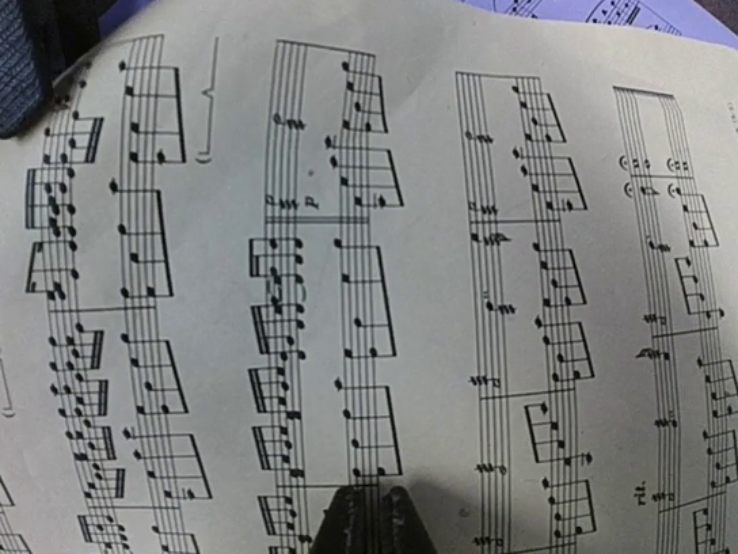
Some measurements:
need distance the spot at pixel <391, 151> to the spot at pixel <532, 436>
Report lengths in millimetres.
approx. 73 mm
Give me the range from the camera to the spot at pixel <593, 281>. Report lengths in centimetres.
approx. 10.0 cm
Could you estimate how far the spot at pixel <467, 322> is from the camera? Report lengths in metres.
approx. 0.098 m
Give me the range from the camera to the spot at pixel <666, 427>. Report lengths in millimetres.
approx. 93 mm
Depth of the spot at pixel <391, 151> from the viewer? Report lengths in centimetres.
approx. 10.5 cm
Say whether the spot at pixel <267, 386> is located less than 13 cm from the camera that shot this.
yes
